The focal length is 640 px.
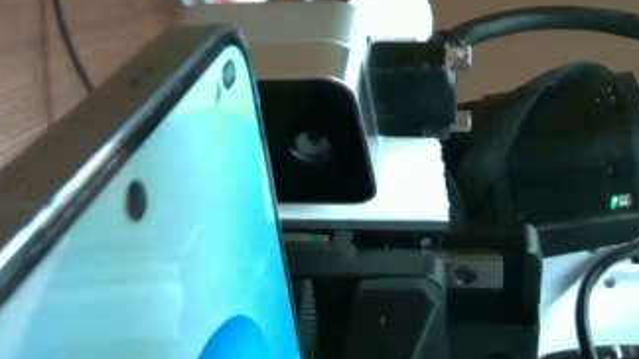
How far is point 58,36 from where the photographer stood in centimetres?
41.6

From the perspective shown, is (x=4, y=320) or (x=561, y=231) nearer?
(x=4, y=320)

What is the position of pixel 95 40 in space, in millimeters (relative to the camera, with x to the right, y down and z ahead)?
(-141, -89, 440)

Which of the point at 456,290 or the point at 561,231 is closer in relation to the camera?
the point at 456,290

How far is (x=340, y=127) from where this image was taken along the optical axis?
13.3cm

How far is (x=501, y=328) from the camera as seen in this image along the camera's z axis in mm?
173

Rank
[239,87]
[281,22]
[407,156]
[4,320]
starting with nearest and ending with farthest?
[4,320] < [239,87] < [281,22] < [407,156]

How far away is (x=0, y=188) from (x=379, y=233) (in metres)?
0.123

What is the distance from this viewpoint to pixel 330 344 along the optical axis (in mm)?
158

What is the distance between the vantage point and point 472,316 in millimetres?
174

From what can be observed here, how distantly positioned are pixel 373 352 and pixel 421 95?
5.6cm

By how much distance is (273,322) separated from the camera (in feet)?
0.319

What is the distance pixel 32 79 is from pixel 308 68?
311mm

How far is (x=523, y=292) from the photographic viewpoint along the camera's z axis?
0.166 meters

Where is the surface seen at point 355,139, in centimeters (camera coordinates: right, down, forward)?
(0.8, -0.8, 13.5)

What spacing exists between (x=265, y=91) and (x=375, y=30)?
0.029 m

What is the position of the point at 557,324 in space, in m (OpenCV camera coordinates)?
(0.112, 0.068, 0.287)

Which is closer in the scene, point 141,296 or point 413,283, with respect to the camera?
point 141,296

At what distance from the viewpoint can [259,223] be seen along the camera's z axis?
0.092 m

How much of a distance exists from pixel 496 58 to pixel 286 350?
0.812 metres

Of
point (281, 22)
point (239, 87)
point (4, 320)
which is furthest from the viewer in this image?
point (281, 22)

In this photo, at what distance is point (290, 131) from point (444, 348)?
62mm

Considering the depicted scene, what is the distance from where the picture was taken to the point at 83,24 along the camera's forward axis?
0.436 meters
